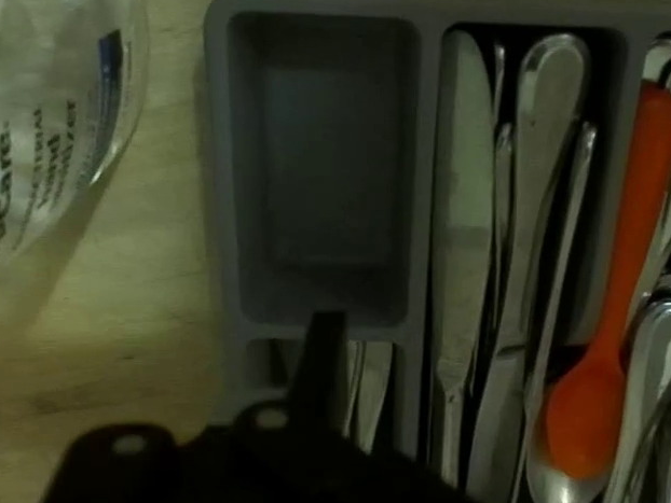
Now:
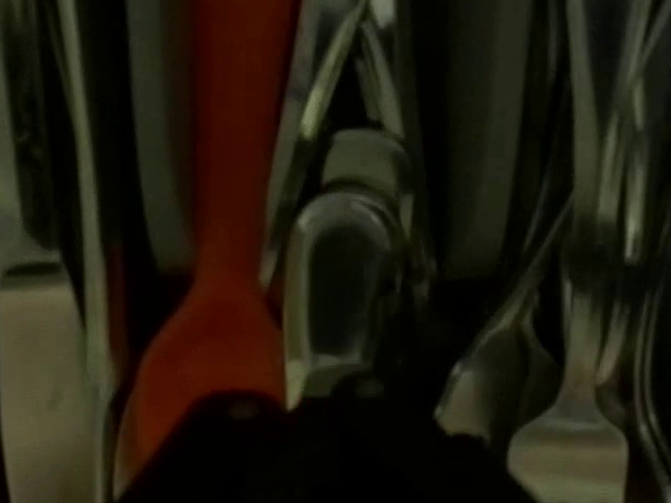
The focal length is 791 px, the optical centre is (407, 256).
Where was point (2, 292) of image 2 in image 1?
[495, 359]
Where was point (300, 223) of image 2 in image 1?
[644, 316]
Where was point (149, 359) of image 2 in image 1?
[558, 391]
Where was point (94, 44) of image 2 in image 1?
[573, 249]
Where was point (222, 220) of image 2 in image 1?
[607, 323]
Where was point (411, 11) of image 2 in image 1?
out of view
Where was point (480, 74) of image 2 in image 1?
out of view
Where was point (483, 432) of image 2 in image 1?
out of view
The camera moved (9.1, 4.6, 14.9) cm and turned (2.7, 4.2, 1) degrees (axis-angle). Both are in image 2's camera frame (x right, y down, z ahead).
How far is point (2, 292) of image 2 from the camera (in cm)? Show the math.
In image 1: (495, 359)
Lens distortion: small
Corrected for the turn = (495, 359) rotated by (-2.7, -4.2, -1) degrees = (439, 395)
Parallax in x = 439 - 2 = 437 px
Pixels from centre = 439 - 407 = 32 px
Depth = (focal length * move right - pixels from centre * move ahead) / parallax = (791 * 9.1 - 32 * 14.9) / 437 = (7198.1 - 476.8) / 437 = 6721.3 / 437 = 15.4 cm
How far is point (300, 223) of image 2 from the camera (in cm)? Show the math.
In image 1: (644, 316)
Lens distortion: small
Corrected for the turn = (644, 316) rotated by (-2.7, -4.2, -1) degrees = (584, 349)
Parallax in x = 584 - 300 = 284 px
Pixels from centre = 584 - 407 = 177 px
Depth = (focal length * move right - pixels from centre * move ahead) / parallax = (791 * 9.1 - 177 * 14.9) / 284 = (7198.1 - 2637.3) / 284 = 4560.8 / 284 = 16.1 cm
